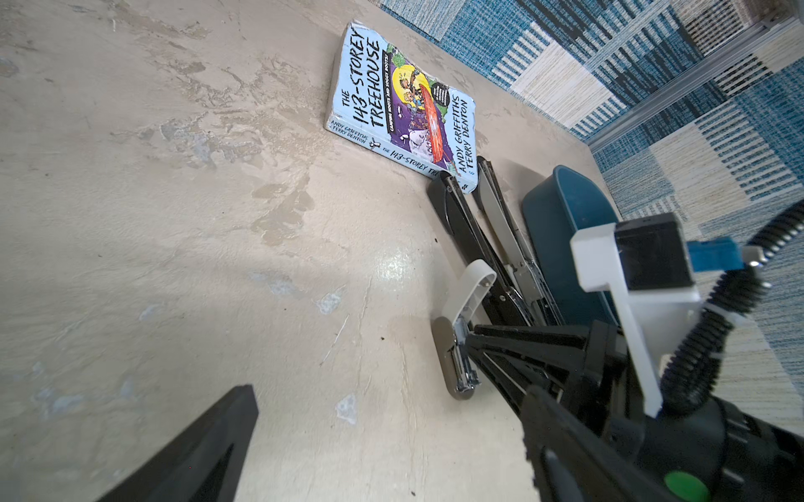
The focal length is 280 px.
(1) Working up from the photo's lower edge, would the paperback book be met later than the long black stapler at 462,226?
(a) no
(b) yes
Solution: (b)
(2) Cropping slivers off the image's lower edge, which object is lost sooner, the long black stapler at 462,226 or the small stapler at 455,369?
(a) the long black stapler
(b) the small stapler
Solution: (b)
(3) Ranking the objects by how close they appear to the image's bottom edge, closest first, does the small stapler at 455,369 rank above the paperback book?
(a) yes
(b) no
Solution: (a)
